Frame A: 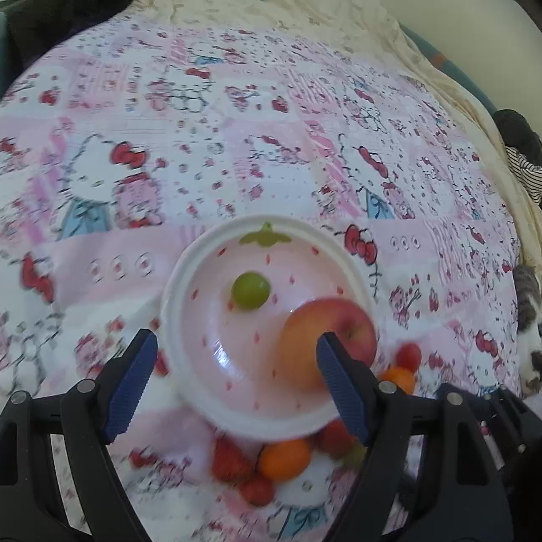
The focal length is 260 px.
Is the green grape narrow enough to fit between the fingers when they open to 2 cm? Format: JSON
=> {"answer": false}
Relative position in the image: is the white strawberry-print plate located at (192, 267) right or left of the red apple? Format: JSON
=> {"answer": "left"}
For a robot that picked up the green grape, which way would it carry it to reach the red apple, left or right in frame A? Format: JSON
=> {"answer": "right"}
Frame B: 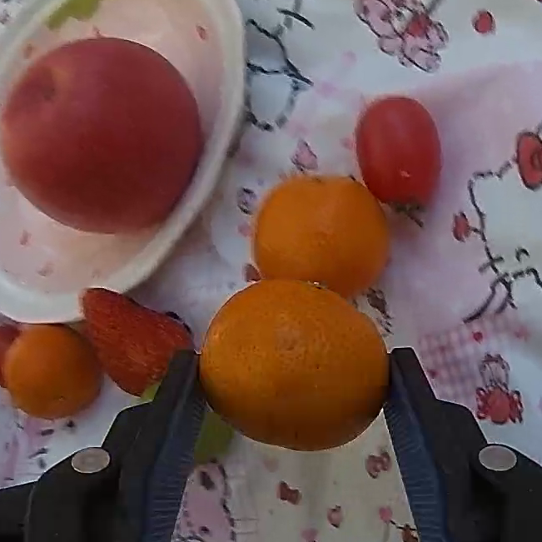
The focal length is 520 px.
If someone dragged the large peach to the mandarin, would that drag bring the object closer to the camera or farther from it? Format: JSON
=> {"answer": "closer"}
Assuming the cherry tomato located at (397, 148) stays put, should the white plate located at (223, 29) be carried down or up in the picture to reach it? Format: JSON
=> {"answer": "down"}
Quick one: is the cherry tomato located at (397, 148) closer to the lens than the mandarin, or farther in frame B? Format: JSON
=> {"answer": "farther"}
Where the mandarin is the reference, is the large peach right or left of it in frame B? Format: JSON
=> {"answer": "left"}
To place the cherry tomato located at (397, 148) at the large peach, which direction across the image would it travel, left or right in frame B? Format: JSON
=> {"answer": "left"}
